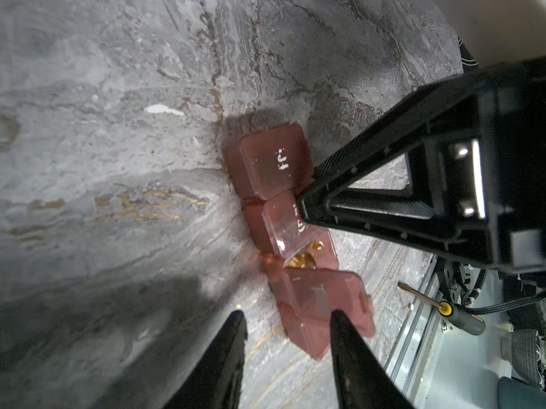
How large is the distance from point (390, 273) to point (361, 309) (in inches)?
5.59

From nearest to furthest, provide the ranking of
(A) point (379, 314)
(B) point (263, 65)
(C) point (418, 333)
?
(B) point (263, 65) < (A) point (379, 314) < (C) point (418, 333)

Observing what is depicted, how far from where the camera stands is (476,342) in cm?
39.0

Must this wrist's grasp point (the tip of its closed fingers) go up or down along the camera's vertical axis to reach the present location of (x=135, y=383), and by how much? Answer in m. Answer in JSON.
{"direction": "down", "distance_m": 0.018}

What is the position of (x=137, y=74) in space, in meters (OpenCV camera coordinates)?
(-0.055, -0.050, 0.095)

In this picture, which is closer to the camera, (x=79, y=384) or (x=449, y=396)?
(x=79, y=384)

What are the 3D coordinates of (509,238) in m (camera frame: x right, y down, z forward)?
(0.084, 0.011, 0.076)

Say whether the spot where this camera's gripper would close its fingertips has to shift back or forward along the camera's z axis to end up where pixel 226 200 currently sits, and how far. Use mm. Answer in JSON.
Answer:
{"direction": "forward", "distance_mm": 22}

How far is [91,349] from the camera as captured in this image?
0.088 metres

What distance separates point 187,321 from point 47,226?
0.061m

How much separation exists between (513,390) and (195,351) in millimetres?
700

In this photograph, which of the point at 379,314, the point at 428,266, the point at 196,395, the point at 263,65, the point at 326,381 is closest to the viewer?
the point at 196,395

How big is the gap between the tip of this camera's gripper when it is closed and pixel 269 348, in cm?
4.7

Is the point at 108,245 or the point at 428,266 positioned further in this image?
the point at 428,266

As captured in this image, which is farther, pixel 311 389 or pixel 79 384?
pixel 311 389

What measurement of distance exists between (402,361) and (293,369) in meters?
0.153

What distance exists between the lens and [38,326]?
0.080 m

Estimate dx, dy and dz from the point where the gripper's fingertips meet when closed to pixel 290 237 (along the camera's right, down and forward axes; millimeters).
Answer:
(3, -31, 18)

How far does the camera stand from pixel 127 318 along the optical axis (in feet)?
0.308

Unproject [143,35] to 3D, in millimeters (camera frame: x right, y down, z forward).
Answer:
(-54, -66, 97)

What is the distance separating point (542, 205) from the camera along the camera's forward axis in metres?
0.072

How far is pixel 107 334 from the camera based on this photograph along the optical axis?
90 millimetres

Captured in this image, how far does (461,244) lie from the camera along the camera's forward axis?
8.8 cm

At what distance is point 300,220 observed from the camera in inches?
4.62

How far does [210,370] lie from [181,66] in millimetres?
113

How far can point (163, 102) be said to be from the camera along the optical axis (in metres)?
0.101

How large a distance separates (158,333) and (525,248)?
14.2 centimetres
